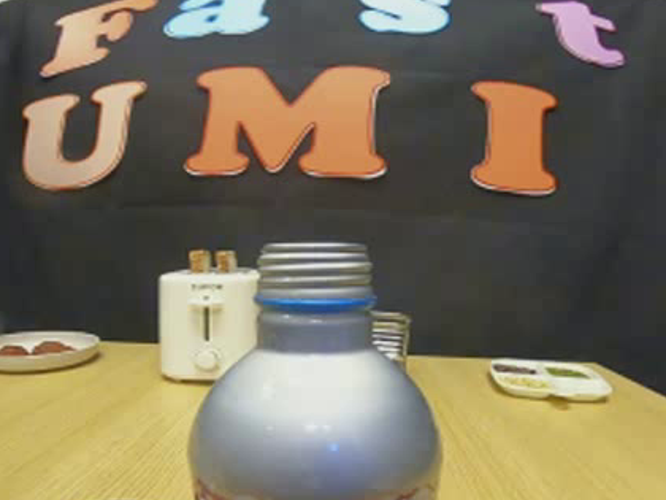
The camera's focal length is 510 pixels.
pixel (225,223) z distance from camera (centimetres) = 98.7
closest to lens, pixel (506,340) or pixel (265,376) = pixel (265,376)
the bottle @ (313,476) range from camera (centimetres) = 9.8
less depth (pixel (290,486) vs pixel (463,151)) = pixel (290,486)
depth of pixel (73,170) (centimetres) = 103.9
